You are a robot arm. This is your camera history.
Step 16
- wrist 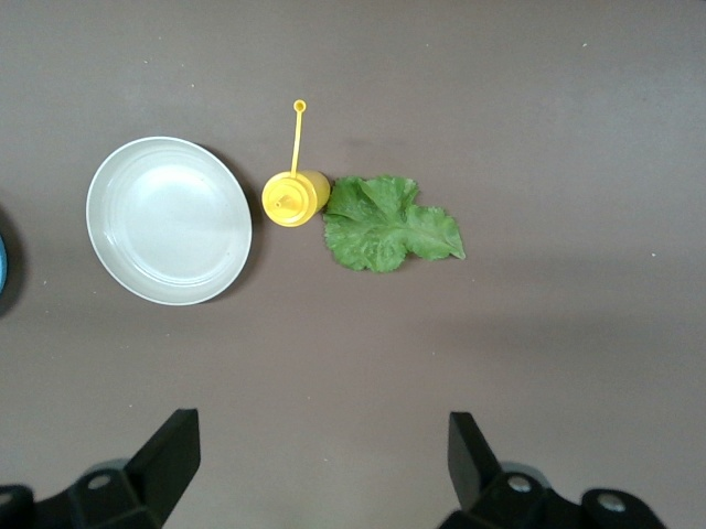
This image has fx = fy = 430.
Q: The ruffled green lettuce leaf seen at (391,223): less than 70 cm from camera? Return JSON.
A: {"result": true}
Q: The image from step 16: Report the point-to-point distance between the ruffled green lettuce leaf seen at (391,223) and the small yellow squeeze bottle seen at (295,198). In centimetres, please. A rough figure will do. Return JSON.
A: {"result_cm": 17}
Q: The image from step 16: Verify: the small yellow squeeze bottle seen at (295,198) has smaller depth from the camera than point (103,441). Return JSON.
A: {"result": true}
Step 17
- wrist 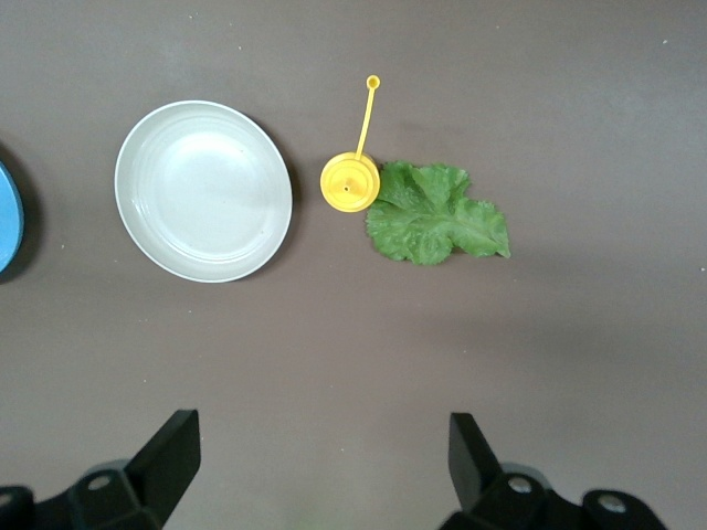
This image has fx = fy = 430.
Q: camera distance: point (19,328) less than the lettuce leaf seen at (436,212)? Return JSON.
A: {"result": false}
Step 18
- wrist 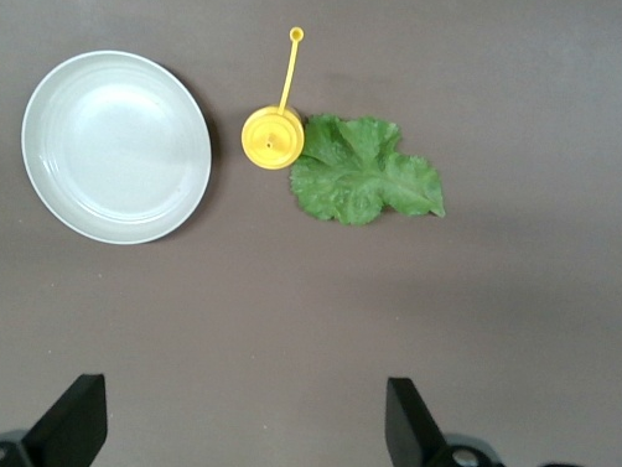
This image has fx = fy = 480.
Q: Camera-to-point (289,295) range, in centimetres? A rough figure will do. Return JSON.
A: {"result_cm": 55}
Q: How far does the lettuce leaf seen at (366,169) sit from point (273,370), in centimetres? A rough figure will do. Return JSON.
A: {"result_cm": 26}
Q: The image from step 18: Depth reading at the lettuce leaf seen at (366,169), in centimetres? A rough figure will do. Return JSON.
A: {"result_cm": 50}
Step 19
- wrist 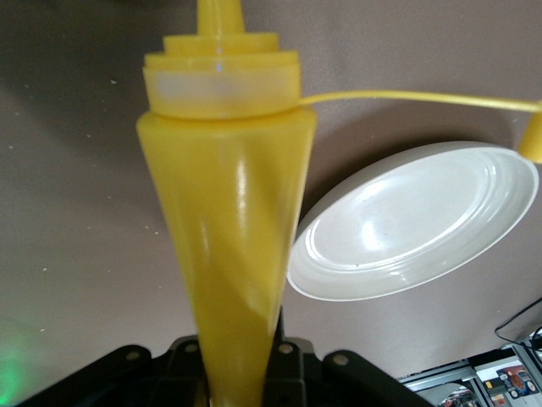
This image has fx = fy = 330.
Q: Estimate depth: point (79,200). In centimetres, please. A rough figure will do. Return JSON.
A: {"result_cm": 20}
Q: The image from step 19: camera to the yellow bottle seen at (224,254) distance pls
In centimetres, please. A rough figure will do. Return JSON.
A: {"result_cm": 8}
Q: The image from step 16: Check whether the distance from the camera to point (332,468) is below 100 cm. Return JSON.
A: {"result": true}
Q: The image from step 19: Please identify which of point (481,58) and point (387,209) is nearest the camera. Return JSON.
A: {"result": "point (481,58)"}
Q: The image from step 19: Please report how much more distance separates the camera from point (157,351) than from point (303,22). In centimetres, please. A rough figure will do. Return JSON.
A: {"result_cm": 26}
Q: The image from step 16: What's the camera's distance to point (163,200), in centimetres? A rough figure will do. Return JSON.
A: {"result_cm": 51}
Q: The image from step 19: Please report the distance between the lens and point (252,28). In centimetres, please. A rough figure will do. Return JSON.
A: {"result_cm": 14}
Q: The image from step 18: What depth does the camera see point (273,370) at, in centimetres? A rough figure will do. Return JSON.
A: {"result_cm": 57}
